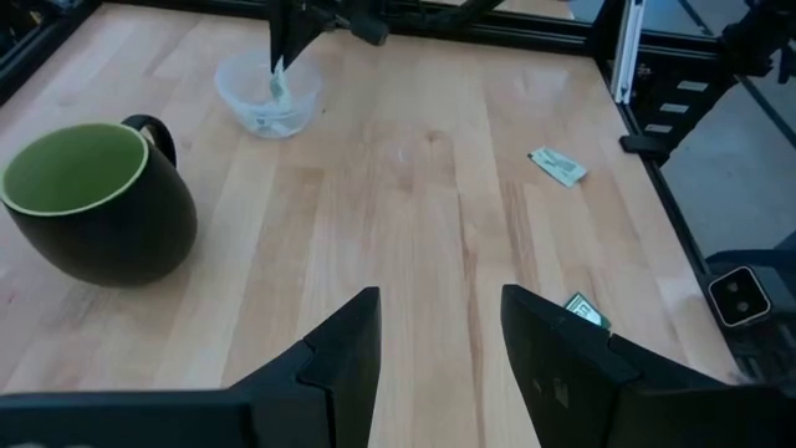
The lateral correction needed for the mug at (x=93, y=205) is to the left.
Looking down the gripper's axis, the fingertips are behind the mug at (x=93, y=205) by 0.133 m.
